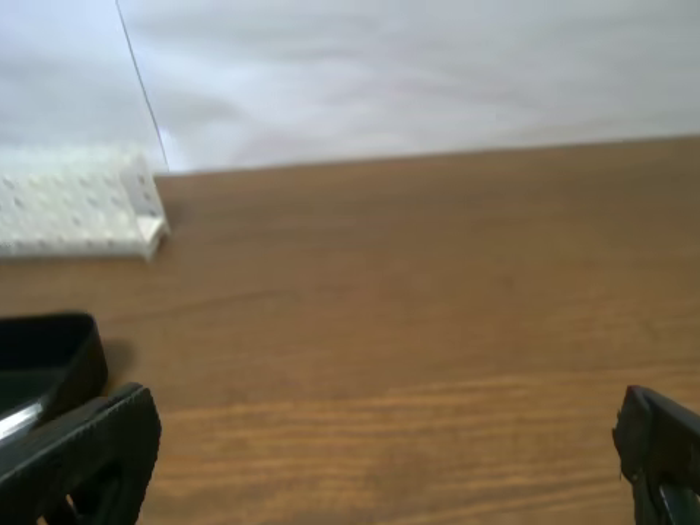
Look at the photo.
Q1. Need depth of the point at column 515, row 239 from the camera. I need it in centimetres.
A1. It's 44.1 centimetres away.

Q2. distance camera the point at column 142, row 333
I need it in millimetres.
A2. Roughly 374 millimetres from the viewpoint.

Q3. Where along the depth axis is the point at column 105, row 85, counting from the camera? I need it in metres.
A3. The depth is 0.561 metres.

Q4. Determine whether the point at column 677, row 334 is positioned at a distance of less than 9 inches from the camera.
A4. no

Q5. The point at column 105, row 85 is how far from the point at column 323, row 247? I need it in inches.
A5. About 13.0 inches, straight-line.

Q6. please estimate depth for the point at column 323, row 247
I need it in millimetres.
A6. Roughly 456 millimetres from the viewpoint.

